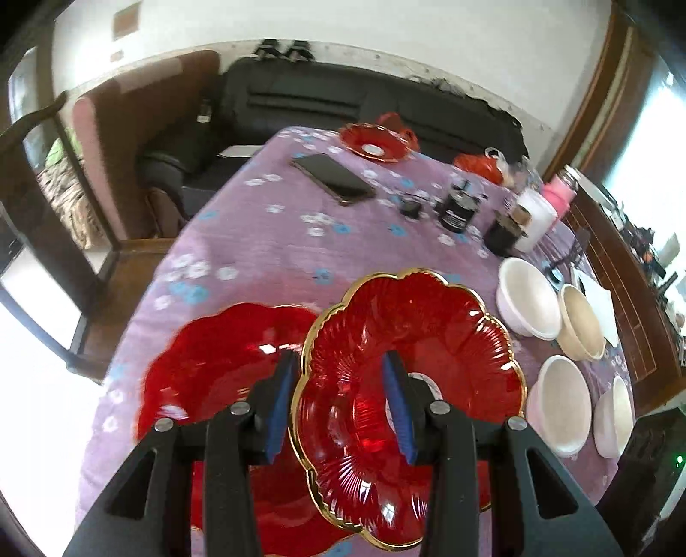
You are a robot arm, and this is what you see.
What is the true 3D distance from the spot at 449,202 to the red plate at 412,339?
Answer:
~317 millimetres.
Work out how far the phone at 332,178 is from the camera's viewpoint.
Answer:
~421 millimetres.
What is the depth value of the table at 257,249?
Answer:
~297 millimetres.
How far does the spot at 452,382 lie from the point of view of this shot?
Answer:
~159 millimetres.
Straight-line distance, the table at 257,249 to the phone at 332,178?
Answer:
~205 millimetres.
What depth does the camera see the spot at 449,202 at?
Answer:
~389 millimetres.
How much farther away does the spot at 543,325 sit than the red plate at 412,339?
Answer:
~136 millimetres.
